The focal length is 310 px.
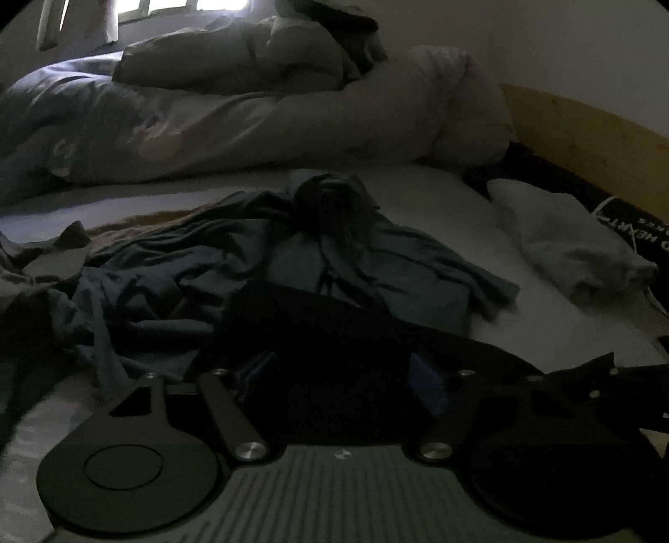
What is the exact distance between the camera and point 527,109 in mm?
966

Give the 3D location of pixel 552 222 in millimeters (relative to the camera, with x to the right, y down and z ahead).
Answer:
(320, -97, 394)

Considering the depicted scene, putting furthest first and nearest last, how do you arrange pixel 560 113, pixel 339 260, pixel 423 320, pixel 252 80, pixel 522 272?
1. pixel 560 113
2. pixel 252 80
3. pixel 522 272
4. pixel 339 260
5. pixel 423 320

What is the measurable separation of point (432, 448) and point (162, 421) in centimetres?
6.6

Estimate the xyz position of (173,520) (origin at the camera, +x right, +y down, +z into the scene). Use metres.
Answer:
(-0.029, 0.040, 0.036)

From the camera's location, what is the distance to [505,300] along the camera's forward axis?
1.020ft

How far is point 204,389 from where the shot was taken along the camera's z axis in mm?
84

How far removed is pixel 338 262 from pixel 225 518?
0.853 ft

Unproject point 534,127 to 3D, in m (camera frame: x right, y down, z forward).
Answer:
(0.764, -0.634, 0.958)

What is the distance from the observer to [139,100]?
1.420 ft

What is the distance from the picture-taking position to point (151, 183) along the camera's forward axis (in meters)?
0.463

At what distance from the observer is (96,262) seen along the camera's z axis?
0.230 meters

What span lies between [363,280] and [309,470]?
0.756 ft

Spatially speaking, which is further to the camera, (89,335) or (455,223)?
(455,223)

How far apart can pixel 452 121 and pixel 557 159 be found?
0.513 metres

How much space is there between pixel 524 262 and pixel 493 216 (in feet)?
0.594

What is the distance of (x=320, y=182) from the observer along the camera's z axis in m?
0.335

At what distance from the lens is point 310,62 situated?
54.9 cm

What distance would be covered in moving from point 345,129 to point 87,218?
20.41 inches

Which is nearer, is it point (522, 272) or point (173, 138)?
point (522, 272)

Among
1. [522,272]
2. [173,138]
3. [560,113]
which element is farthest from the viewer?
[560,113]

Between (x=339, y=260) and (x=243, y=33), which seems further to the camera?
(x=243, y=33)

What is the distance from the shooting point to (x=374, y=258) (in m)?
0.302
